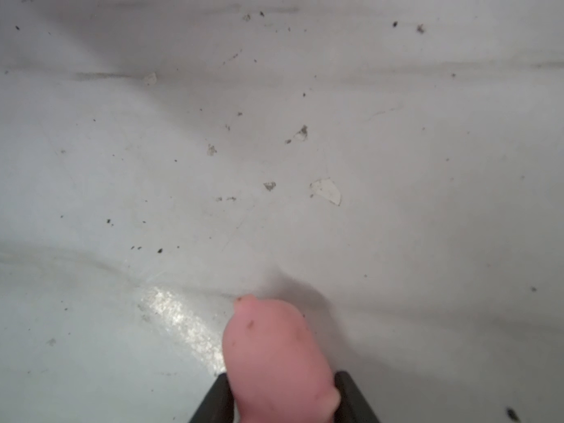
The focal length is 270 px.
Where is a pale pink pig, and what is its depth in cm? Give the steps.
Location: (281, 377)
Edges: (228, 379), (333, 374)
Span in pixels = √((333 - 228)² + (379 - 374)²) = 105 px
Actual span ≈ 3.2 cm
Depth = focal length × actual span / span in pixels = 270 × 3.2 / 105 = 8.2 cm
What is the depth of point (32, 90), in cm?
13.3
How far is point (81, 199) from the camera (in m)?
0.12
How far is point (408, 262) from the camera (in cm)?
10.0
